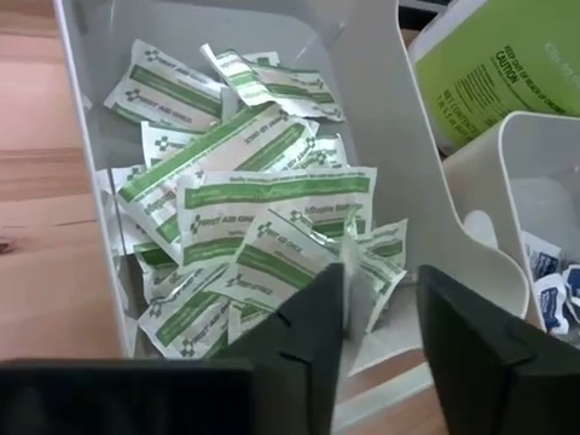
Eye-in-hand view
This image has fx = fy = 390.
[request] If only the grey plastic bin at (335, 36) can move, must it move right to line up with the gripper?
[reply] Yes
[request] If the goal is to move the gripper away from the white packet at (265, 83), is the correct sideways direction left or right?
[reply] Right
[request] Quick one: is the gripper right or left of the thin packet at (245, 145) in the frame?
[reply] Right
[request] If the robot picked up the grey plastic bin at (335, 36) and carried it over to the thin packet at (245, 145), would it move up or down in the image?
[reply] Down
